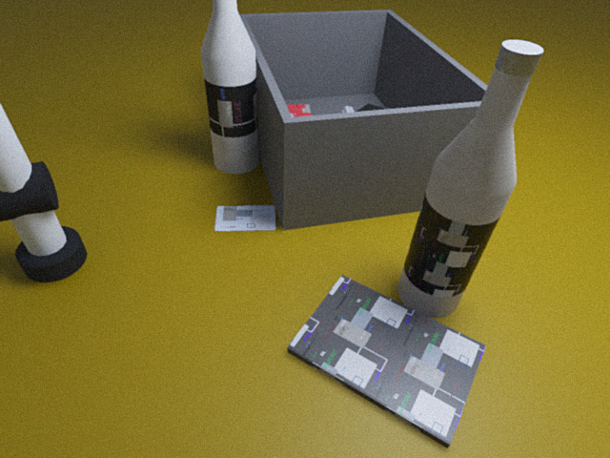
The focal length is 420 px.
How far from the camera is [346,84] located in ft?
2.953

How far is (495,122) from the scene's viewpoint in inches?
13.87

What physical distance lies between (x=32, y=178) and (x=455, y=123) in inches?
19.63

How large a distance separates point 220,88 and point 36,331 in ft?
1.252

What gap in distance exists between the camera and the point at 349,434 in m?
0.399

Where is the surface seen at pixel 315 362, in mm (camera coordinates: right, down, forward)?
(11, 139, 442)

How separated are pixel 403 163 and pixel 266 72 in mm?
227

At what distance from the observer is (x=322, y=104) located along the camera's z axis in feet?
2.896

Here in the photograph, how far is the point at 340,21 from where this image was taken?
808 mm

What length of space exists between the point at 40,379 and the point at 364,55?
2.549 ft

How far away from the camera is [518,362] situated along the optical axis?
0.464 metres

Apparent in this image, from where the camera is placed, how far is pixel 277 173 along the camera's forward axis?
577mm

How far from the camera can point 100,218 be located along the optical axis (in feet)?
1.980

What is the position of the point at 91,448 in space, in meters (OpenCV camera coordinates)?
(-0.192, 0.198, 0.380)

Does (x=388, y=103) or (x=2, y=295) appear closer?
(x=2, y=295)

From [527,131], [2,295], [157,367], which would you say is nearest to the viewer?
[157,367]

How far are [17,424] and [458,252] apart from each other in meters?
0.453

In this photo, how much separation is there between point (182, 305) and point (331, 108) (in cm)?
54.3

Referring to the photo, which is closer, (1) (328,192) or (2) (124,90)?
(1) (328,192)

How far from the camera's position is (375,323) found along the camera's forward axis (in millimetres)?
480

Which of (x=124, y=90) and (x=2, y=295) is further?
(x=124, y=90)

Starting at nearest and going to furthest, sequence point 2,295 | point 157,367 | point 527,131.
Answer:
point 157,367 < point 2,295 < point 527,131

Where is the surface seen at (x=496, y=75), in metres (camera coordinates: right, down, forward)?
(0.153, -0.122, 0.337)
